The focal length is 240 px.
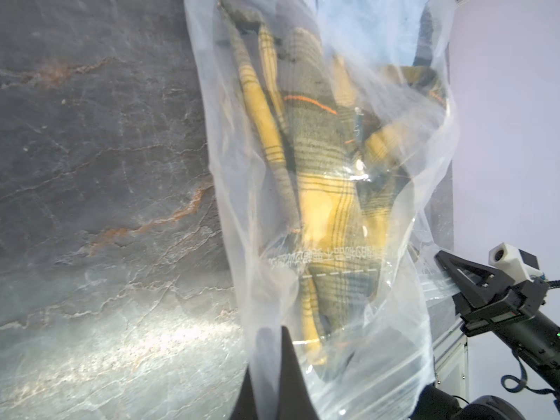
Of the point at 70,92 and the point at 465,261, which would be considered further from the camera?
the point at 465,261

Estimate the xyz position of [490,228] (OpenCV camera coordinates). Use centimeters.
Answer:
(48.2, 3.9, 57.4)

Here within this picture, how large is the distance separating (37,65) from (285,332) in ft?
0.648

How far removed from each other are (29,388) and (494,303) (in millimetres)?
431

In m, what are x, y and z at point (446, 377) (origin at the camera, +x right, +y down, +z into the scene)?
(0.359, 0.340, 0.539)

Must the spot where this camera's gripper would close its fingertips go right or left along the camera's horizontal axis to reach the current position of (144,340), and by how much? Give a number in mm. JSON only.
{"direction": "left", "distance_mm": 94}

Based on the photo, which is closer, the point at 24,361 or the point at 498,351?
the point at 24,361

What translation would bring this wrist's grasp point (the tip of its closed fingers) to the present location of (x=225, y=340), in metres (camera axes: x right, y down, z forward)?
(-0.043, 0.060, 0.112)

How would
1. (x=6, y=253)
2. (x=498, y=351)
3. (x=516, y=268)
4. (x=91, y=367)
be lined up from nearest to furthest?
(x=6, y=253), (x=91, y=367), (x=516, y=268), (x=498, y=351)

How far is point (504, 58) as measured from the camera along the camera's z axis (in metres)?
0.547

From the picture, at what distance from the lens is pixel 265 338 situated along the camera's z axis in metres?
0.084

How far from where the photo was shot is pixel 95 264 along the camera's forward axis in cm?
14.9

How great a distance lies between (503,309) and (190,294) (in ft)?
1.143

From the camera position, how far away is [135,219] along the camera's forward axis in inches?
6.45

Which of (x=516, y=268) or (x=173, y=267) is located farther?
(x=516, y=268)

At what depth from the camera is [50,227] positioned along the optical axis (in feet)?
0.443

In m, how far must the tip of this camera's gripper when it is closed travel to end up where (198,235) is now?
0.120

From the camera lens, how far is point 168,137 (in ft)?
0.585

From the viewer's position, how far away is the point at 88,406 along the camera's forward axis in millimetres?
147

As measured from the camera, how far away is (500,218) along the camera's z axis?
56.2 centimetres

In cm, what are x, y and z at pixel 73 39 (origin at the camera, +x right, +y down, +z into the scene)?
(-13.3, -10.3, 14.1)

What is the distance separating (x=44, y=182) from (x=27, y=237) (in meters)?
0.031

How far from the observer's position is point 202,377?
0.639 feet

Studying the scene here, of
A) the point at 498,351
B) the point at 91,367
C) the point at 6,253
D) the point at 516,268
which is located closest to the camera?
the point at 6,253

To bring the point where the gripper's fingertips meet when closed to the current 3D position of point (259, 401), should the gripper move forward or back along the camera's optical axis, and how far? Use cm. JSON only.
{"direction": "back", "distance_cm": 3.5}

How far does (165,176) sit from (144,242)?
0.049m

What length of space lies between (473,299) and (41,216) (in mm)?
438
